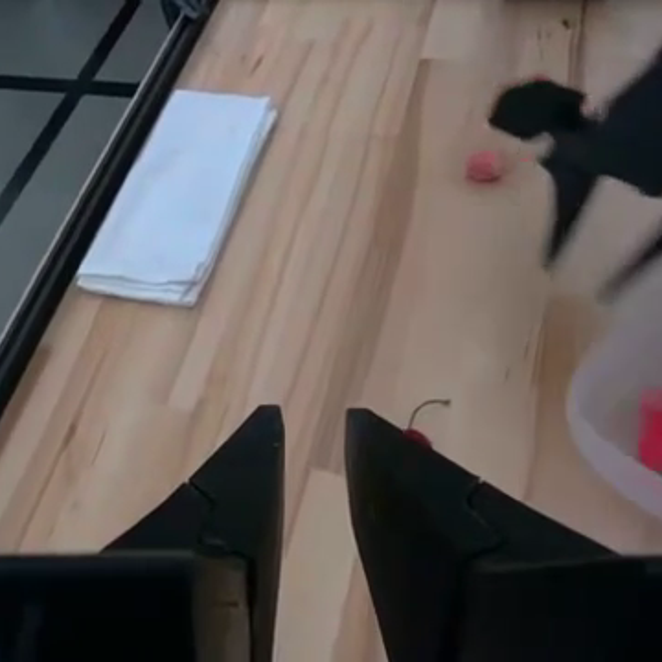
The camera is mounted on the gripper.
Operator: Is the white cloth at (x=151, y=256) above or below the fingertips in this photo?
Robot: Above.
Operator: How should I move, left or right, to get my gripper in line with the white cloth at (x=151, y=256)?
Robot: Left.
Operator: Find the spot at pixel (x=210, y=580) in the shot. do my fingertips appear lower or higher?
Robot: Higher.
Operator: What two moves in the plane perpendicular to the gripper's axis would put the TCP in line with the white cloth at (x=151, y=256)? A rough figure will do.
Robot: 0.10 m left and 0.05 m down.
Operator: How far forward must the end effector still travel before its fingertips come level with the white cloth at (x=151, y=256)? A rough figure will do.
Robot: Around 0.41 m.
